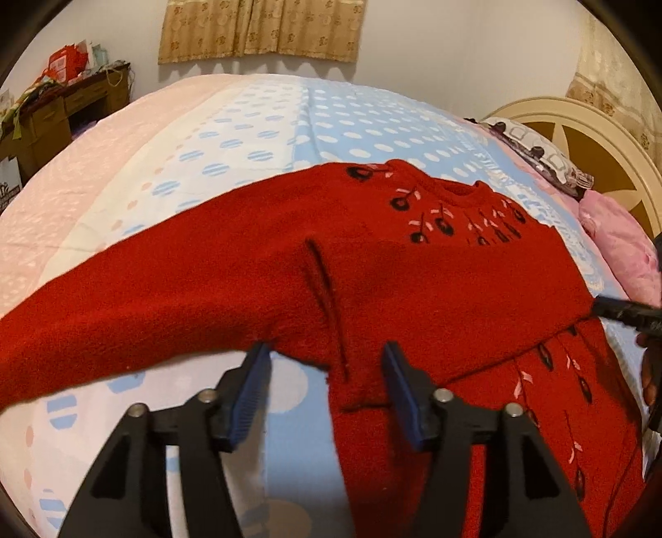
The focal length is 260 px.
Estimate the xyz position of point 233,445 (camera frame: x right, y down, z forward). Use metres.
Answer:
(-0.027, 0.049, 0.062)

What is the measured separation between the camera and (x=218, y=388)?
0.266ft

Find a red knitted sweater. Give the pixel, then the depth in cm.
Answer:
(435,282), 17.1 cm

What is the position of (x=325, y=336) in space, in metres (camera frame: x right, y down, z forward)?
(0.001, 0.028, 0.128)

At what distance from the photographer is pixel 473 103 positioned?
54.06 inches

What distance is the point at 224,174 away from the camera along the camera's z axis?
9.10 inches

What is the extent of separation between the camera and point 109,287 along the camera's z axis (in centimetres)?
12.1

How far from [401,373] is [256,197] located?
0.572 feet

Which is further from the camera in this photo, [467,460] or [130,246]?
[130,246]

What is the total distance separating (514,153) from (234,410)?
1.23m

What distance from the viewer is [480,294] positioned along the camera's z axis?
17.3 cm

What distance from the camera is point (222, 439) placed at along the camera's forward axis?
60mm

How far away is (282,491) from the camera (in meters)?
0.08

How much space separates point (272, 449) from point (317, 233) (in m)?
0.14

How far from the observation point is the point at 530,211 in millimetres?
351

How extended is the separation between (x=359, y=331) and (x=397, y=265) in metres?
0.06

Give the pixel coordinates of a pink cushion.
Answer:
(621,244)

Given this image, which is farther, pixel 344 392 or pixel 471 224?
pixel 471 224

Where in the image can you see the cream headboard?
(588,137)

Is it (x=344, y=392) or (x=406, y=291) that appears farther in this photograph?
(x=406, y=291)
